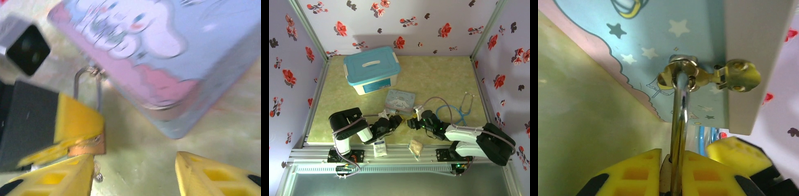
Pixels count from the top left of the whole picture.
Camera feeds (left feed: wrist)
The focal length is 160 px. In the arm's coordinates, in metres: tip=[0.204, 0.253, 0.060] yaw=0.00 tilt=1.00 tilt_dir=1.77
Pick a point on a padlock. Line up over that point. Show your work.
Padlock: at (87, 144)
Spot straight below the gripper: (153, 170)
Offset right in the picture ≈ -0.043 m
Offset up in the picture ≈ 0.017 m
Picture right, in the arm's axes = (cos(yaw), sin(yaw)) = (cos(0.00), sin(0.00)) = (1.000, 0.000)
Picture up, in the arm's axes = (-sin(yaw), cos(yaw)) = (0.000, 1.000)
Move = offset right × picture right + offset up × picture up = -0.043 × (1.000, 0.000) + 0.017 × (0.000, 1.000) = (-0.043, 0.017) m
Goal = tip + move = (0.204, 0.253) + (-0.043, 0.017) = (0.161, 0.270) m
Length of the move = √((-0.043)² + 0.017²) = 0.046 m
Lined up to begin with (within 0.02 m)? 0.046 ≥ 0.02, so no
